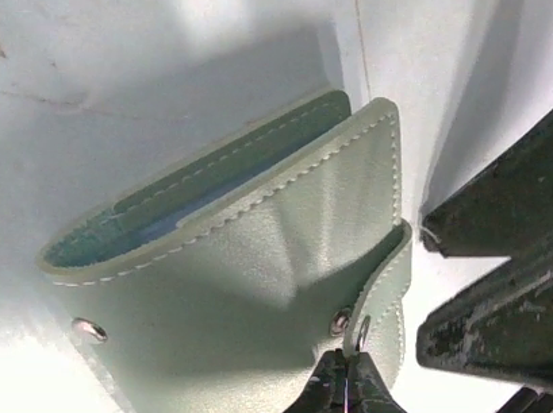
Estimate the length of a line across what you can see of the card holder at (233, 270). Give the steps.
True span ≈ 7.6 cm
Opposite edges: (99, 365), (399, 215)
Apparent span = √((399 - 99)² + (365 - 215)²) = 335 px
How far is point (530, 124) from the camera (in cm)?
20.1
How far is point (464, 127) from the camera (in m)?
0.175
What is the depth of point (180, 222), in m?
0.106
